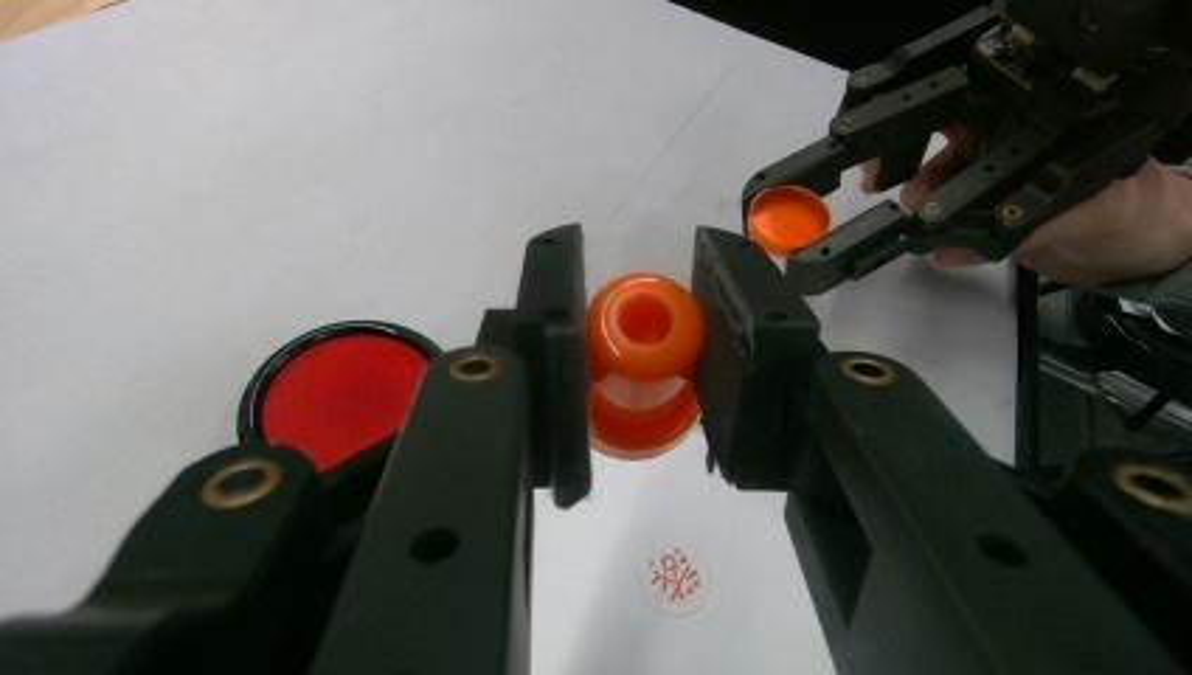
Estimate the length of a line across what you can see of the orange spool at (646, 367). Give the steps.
Physical span ≈ 3.2 cm
Edge pixels: (646, 274), (646, 457)
Span in pixels = 457 - 274 = 183 px
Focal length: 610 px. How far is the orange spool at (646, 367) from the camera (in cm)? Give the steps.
Distance = focal length · physical span / span in pixels = 610 · 3.2 / 183 = 10.7 cm
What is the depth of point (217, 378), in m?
0.206
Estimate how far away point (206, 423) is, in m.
0.195
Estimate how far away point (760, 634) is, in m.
0.187
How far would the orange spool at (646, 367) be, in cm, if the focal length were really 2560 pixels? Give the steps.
Distance = focal length · physical span / span in pixels = 2560 · 3.2 / 183 = 44.8 cm
